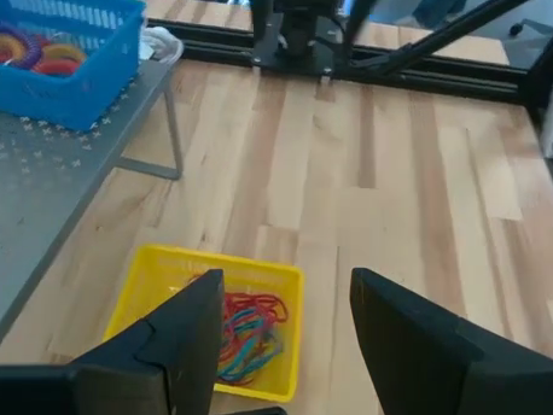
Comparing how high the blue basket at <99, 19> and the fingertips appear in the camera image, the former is higher.
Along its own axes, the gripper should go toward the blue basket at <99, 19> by 143 mm left and 99 mm up.
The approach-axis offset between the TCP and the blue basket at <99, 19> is 266 mm.
